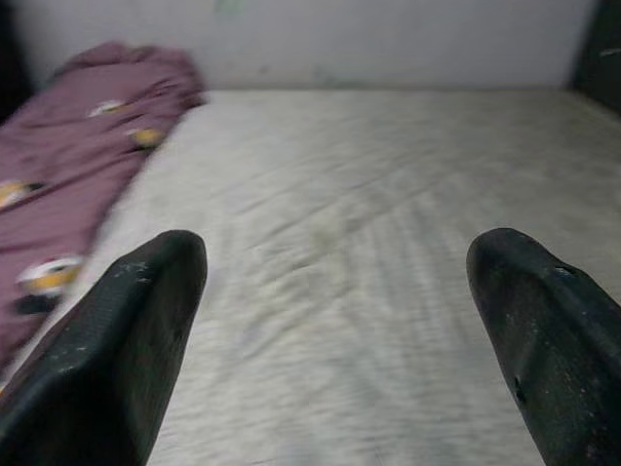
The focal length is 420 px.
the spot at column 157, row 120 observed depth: 106.7 cm
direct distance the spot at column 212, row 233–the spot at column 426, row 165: 48.8 cm
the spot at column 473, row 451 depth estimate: 42.2 cm
